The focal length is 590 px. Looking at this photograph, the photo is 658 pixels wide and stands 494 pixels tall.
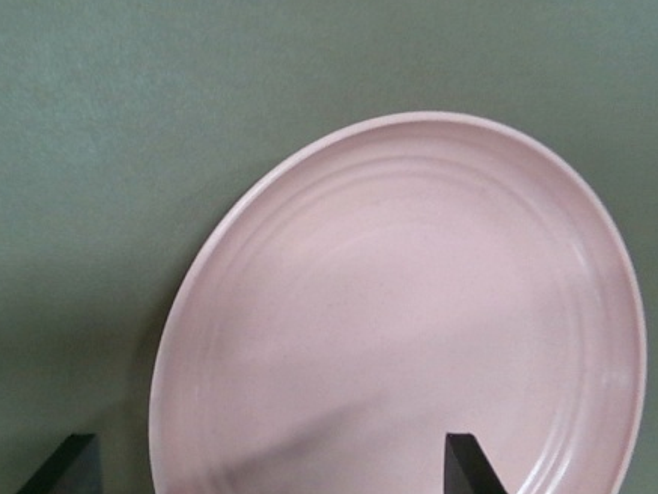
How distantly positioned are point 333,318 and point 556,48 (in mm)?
151

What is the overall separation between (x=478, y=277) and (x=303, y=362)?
0.261ft

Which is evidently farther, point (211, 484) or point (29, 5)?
point (211, 484)

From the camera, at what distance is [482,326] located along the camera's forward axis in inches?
9.52

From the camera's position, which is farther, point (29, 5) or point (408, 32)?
point (408, 32)

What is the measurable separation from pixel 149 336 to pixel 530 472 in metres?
0.169

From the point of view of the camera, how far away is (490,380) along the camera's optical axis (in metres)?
0.245

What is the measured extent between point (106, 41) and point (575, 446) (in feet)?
0.792

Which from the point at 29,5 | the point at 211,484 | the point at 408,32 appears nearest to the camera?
the point at 29,5

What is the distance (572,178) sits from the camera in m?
0.224

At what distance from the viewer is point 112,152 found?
18.7 cm

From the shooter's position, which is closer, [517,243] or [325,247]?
[325,247]

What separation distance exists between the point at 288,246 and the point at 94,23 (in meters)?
0.097

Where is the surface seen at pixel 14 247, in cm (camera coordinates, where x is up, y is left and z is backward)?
(0.0, 9.8, -17.8)

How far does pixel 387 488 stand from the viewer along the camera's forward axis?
23.0 centimetres

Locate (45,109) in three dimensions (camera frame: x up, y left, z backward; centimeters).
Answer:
(4.3, 8.9, -17.8)

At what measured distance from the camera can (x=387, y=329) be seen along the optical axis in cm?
22.6

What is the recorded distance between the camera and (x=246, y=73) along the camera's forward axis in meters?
0.201

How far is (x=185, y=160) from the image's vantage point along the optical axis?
7.70 inches

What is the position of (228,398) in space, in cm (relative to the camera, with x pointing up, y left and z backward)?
(-5.2, 3.5, -20.2)

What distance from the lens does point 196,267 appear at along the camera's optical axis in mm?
177

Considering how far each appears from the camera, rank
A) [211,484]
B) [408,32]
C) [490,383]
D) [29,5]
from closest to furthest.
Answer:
[29,5] → [211,484] → [408,32] → [490,383]

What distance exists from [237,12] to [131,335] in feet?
0.380
